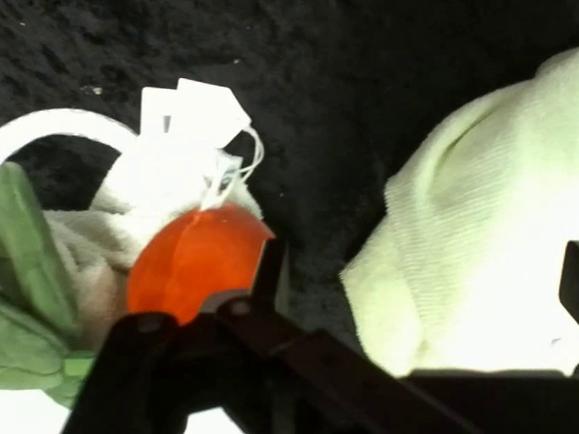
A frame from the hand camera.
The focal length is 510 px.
The cream-white cloth at (x=561, y=161) is at a depth of 23.7 cm.
Lengthwise, the red-orange plush toy at (x=199, y=258) comes in at around 6.9 cm.
The direct distance between the cream-white cloth at (x=561, y=161) and the red-orange plush toy at (x=199, y=258) works out to 16.9 cm.
